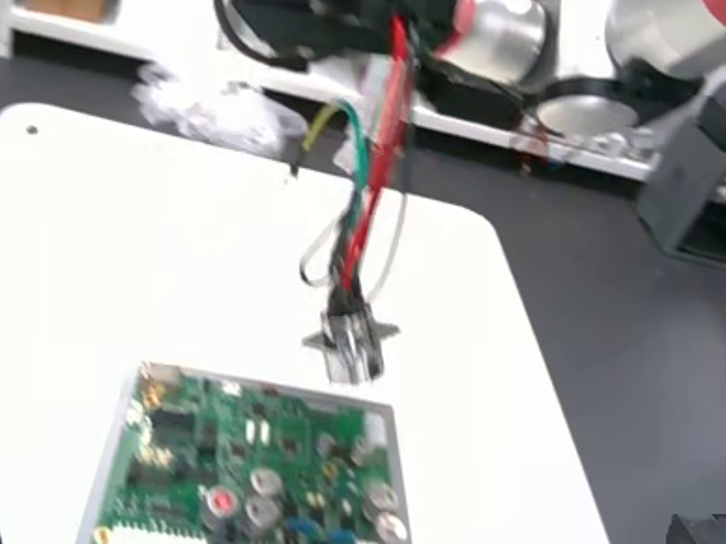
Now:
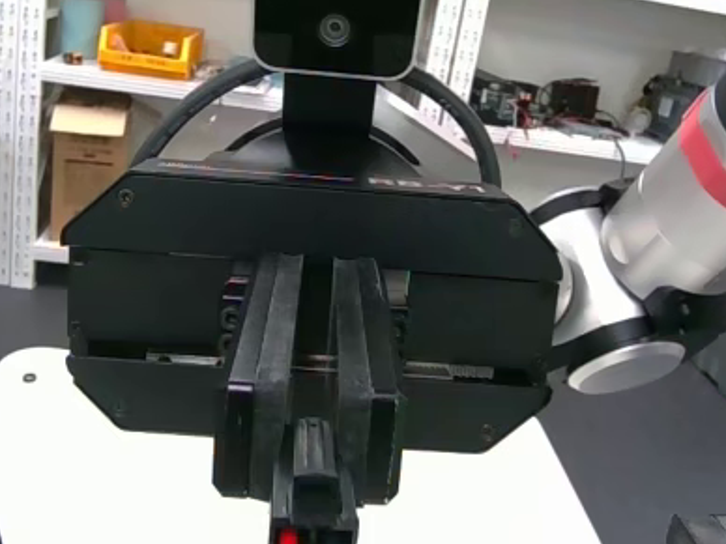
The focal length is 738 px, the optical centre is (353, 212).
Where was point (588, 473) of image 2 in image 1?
[522, 294]
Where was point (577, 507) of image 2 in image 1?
[515, 302]
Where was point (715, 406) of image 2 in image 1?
[647, 252]
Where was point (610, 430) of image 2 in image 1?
[549, 261]
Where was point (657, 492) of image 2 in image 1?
[580, 317]
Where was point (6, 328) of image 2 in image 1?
out of view
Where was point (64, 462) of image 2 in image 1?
[70, 208]
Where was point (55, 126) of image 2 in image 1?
out of view
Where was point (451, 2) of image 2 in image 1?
out of view
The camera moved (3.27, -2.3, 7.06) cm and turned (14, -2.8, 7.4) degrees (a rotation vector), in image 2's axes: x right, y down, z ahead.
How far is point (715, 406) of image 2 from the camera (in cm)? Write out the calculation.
In image 1: (647, 252)
Lens distortion: small
With the camera's turn undone = (647, 252) rotated by (-14, 2.8, -7.4) degrees = (717, 398)
Disparity in y = 398 - 406 = -8 px, too small to triangulate
Depth by eye: about 283.6 cm
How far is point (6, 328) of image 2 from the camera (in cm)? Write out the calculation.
In image 1: out of view, so can't triangulate
Depth by eye: about 243.6 cm
